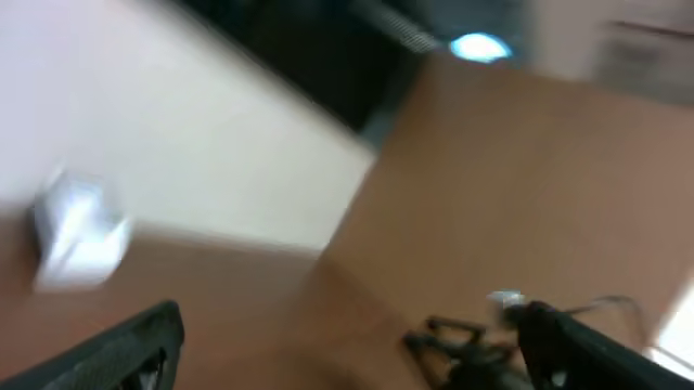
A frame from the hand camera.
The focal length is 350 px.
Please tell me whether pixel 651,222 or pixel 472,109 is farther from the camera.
Pixel 472,109.
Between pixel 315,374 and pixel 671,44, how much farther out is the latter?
76.9 cm.
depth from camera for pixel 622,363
6.1 cm.
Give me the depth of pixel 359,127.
99.6 cm.
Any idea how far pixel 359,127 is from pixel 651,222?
70.1 cm.
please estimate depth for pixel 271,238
94.0 cm.
